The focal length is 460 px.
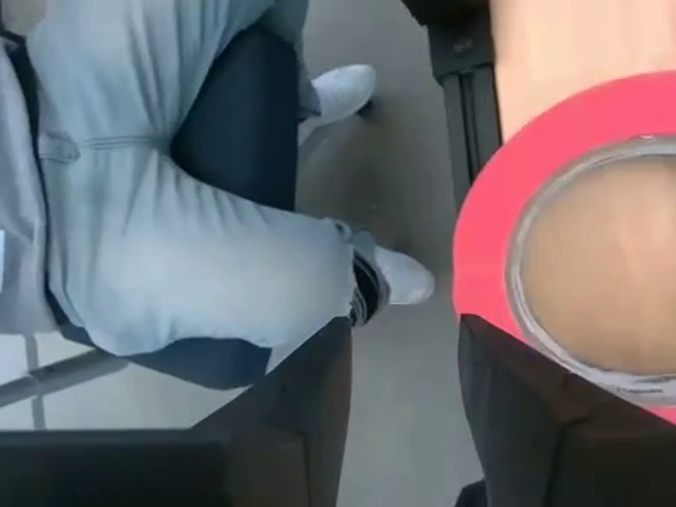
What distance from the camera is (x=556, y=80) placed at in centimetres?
15.6

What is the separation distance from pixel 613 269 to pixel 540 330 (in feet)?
0.10

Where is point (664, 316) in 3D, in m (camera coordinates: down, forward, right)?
(0.020, 0.141, 0.106)

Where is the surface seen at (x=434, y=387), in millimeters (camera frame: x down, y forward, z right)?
(295, 985, 213)

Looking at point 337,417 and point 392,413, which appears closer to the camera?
point 337,417

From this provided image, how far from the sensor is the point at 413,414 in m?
1.01

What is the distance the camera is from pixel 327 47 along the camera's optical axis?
1072 millimetres

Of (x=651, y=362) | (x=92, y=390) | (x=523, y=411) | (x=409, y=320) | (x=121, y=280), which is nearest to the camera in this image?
(x=523, y=411)

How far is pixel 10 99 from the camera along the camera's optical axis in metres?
0.51

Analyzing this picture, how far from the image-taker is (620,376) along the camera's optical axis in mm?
132

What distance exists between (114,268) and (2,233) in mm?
134

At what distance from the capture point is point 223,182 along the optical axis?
57.5 centimetres

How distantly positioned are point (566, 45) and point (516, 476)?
5.73 inches

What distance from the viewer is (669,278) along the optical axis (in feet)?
0.46

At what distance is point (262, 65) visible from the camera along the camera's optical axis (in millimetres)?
575

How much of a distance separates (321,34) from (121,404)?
121.2 centimetres

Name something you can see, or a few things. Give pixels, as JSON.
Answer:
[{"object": "red ring", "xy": [649, 240]}]
